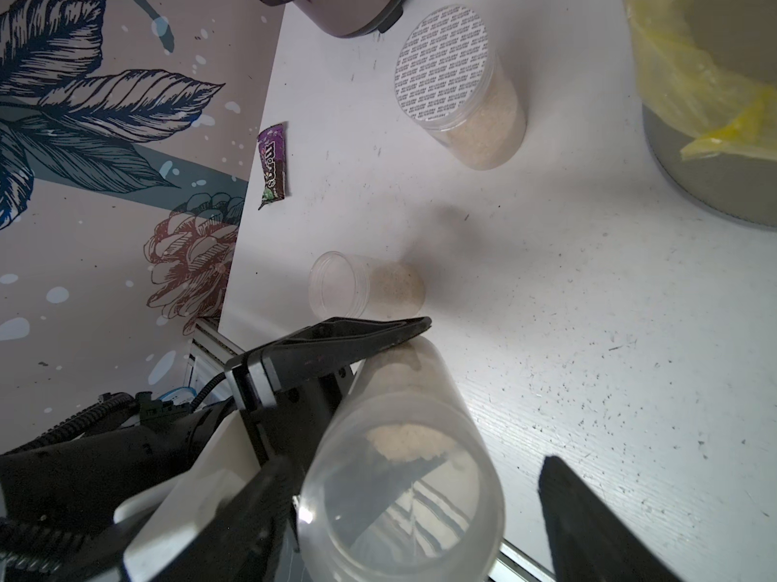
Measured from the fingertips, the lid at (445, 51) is 27.3 centimetres away.
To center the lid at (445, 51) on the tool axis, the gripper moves 2.1 centimetres right and 12.7 centimetres up.
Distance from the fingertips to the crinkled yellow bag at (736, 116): 16.9 centimetres.
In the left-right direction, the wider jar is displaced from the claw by 2.8 centimetres right.
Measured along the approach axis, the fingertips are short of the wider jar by 22.3 centimetres.
